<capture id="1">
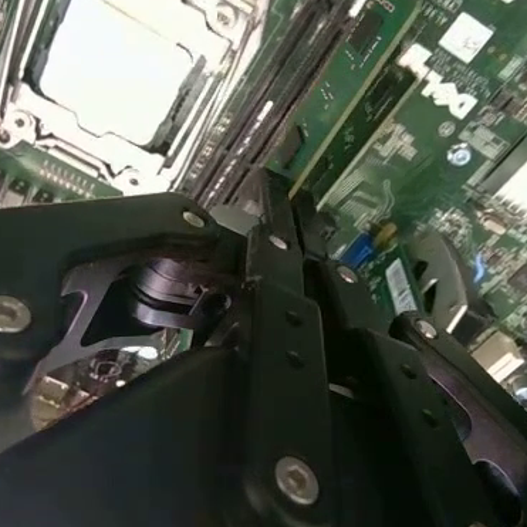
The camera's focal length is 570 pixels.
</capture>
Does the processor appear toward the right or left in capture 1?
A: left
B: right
A
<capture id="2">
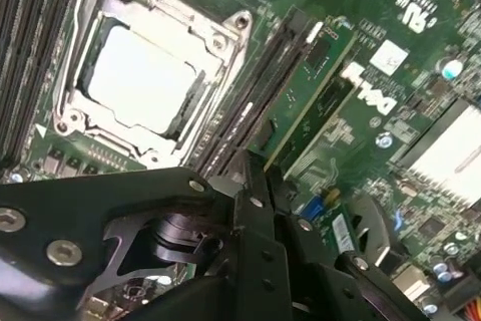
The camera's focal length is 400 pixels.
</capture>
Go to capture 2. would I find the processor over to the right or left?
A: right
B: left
B
